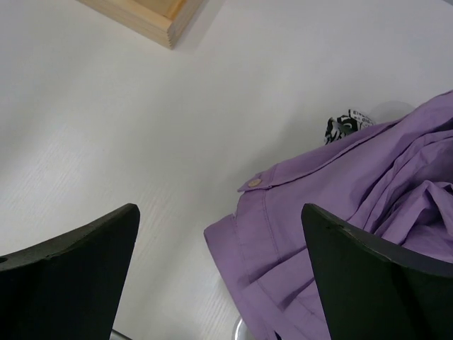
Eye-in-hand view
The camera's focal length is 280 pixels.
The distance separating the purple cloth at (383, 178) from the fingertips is 0.167 m.
